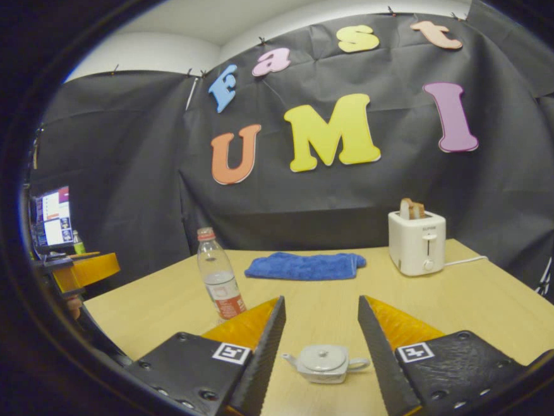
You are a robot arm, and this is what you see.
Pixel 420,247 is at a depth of 40.1 centimeters.
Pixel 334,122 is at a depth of 67.3 centimeters.
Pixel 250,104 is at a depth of 86.2 centimeters.
